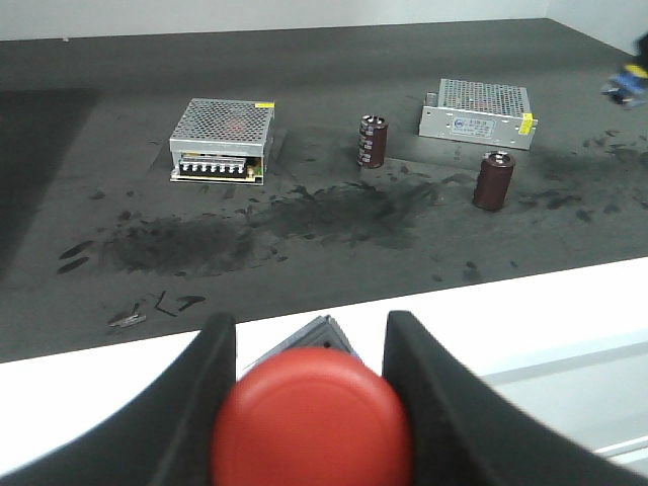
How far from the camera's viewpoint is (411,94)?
2.382 ft

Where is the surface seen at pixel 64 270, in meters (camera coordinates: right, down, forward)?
(-0.201, 0.041, 0.407)

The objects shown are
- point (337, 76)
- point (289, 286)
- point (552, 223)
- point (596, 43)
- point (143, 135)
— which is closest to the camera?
point (289, 286)

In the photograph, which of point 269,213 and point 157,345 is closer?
point 157,345

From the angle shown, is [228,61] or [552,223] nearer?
[552,223]

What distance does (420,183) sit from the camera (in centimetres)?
52.9

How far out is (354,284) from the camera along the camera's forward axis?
0.403m

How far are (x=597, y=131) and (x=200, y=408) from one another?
27.34 inches

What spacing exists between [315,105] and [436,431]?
0.639 metres

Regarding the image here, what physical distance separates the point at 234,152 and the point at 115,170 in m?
0.133

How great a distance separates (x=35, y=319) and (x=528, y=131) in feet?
1.732

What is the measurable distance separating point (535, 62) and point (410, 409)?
2.926 ft

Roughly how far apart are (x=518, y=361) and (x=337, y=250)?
167 mm

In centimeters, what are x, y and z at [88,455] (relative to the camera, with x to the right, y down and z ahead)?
(-2.9, 3.1, 6.5)

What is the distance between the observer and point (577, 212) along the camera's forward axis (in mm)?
493

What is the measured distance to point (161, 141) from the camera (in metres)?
0.589

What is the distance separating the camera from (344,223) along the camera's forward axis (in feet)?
1.536

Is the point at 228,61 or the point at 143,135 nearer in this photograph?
the point at 143,135

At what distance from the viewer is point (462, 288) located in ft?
1.220

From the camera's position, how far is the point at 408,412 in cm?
9.6

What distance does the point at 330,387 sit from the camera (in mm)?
92

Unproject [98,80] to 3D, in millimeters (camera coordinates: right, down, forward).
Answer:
(-312, -206, 736)

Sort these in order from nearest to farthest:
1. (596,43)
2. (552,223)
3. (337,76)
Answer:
1. (552,223)
2. (337,76)
3. (596,43)
